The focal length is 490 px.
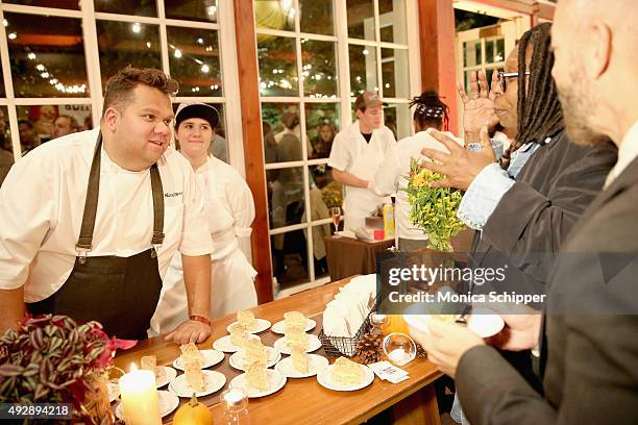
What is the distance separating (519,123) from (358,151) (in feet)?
10.5

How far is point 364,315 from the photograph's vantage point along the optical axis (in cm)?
169

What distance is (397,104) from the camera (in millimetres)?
5559

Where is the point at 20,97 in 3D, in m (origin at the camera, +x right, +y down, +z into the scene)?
(-1.91, -0.74, 3.11)

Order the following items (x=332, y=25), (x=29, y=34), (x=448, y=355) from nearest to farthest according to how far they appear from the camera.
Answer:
1. (x=448, y=355)
2. (x=29, y=34)
3. (x=332, y=25)

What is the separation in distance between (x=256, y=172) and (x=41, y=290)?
240cm

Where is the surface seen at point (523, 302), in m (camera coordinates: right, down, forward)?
(0.50, 0.22, 1.19)

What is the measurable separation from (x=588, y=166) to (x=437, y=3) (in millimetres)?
4960

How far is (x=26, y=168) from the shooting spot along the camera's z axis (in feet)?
5.71

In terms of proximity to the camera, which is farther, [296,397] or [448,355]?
[296,397]

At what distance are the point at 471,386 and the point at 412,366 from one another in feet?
2.60

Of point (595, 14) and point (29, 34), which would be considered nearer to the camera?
point (595, 14)

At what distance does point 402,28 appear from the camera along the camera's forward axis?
554 centimetres

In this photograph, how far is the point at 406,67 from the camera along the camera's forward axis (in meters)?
5.63

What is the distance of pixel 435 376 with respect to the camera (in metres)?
1.51

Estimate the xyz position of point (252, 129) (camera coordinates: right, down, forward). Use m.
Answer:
(-0.55, -0.68, 4.02)

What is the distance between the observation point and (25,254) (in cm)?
171

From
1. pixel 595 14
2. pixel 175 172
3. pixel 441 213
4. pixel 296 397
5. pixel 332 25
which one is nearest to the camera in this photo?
pixel 595 14

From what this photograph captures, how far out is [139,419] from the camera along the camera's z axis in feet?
3.90

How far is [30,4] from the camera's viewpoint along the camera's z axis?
123 inches

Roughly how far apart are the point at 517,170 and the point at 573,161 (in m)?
0.29

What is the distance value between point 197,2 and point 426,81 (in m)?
2.81
